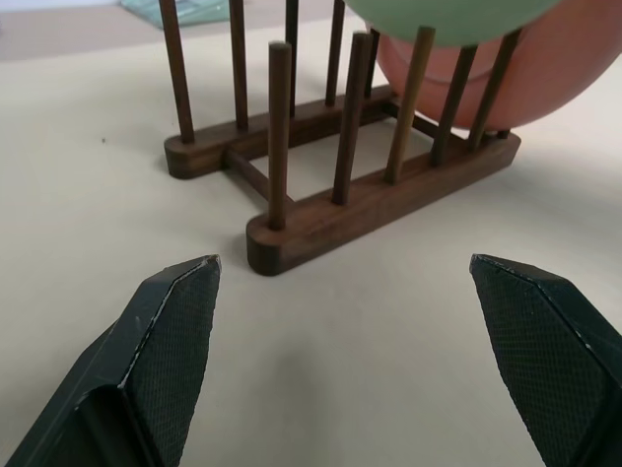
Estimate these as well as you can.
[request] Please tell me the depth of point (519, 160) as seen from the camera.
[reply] about 28.4 cm
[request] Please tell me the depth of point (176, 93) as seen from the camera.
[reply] about 21.5 cm
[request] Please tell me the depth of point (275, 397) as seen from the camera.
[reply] about 13.1 cm
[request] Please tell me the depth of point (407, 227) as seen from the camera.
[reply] about 21.8 cm
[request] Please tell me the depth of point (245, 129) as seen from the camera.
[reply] about 25.5 cm
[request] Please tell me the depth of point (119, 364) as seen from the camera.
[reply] about 5.9 cm
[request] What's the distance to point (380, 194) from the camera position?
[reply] about 21.1 cm
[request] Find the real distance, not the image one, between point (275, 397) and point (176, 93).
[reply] about 17.0 cm
